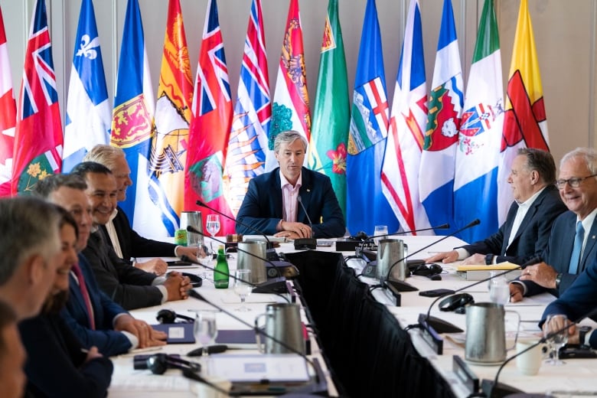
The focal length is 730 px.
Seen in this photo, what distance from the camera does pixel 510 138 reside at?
231 inches

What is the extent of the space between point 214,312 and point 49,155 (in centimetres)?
413

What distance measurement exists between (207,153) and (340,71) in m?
1.33

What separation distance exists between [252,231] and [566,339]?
3.07m

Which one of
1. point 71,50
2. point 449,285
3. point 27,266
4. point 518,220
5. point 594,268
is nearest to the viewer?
point 27,266

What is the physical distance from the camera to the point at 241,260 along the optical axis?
10.6 ft

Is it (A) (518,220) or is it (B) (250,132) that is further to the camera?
(B) (250,132)

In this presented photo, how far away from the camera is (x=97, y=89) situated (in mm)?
5965

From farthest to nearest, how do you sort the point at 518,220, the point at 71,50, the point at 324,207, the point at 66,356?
the point at 71,50, the point at 324,207, the point at 518,220, the point at 66,356

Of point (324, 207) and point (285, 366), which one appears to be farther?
point (324, 207)

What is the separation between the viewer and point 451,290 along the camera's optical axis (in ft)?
10.1

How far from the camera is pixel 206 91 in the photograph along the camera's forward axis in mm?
6043

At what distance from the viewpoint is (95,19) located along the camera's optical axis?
609 centimetres

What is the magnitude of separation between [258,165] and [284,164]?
940 mm

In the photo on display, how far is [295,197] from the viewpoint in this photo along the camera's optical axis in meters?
5.21

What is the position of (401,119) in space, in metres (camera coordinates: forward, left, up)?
(6.19, -0.87, 0.67)

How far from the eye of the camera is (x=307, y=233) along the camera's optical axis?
4.72m

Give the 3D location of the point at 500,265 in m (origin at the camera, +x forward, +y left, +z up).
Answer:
(3.38, -0.93, -0.31)

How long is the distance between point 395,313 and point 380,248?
2.13ft

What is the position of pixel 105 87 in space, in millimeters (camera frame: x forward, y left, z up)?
(5996, 1577, 909)

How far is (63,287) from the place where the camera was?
5.48 feet

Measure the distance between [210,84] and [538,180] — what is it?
9.99 feet

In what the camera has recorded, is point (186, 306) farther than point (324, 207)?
No
